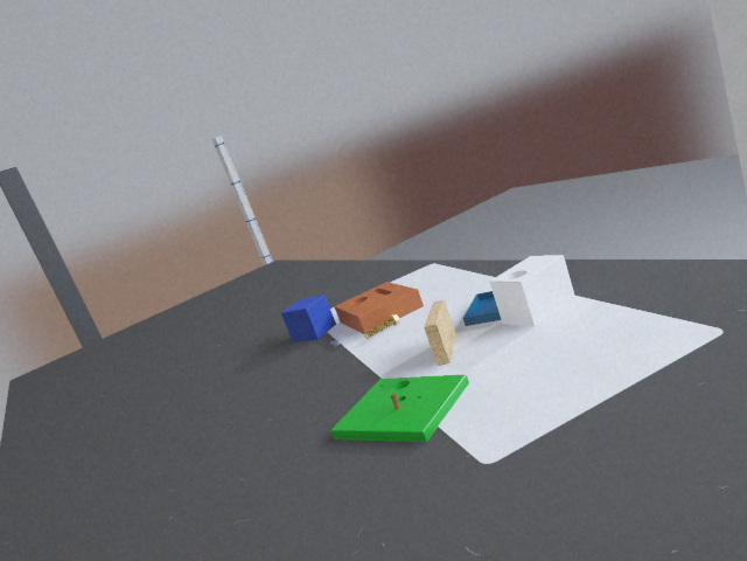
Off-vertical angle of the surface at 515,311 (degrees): 0
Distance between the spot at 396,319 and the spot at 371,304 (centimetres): 5.1
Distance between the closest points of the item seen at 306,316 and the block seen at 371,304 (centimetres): 0.6
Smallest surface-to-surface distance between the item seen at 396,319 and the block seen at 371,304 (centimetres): 0.7
